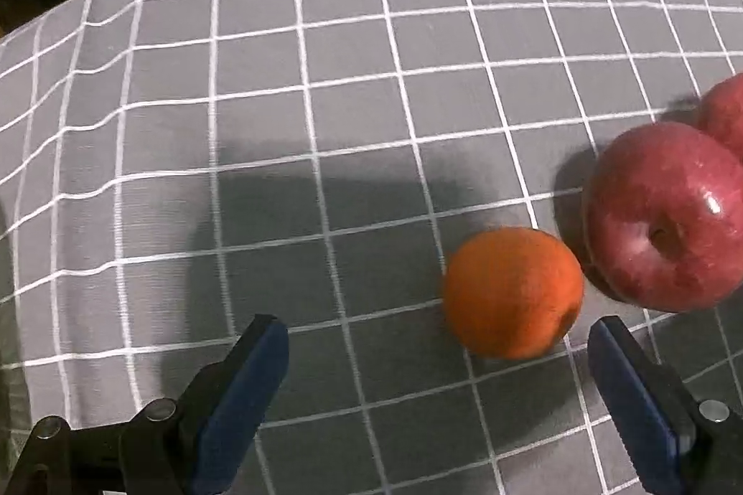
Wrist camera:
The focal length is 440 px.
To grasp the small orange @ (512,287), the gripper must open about 0.044 m.
